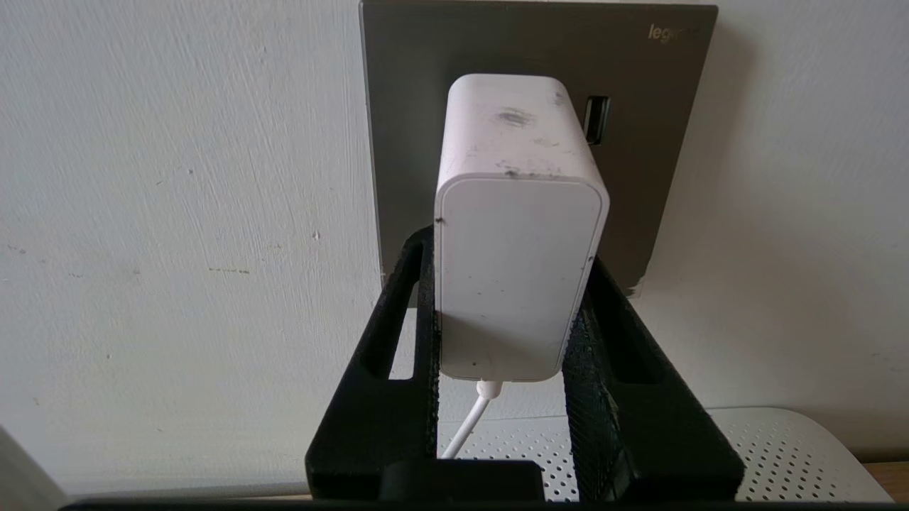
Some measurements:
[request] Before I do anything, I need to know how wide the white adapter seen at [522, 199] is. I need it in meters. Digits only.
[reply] 0.031
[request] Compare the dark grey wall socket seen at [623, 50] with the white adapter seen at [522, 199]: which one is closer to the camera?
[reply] white adapter
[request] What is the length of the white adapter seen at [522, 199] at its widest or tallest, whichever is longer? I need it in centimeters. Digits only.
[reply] 7.5
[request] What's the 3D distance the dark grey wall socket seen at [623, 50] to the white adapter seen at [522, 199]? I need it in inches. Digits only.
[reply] 2.5
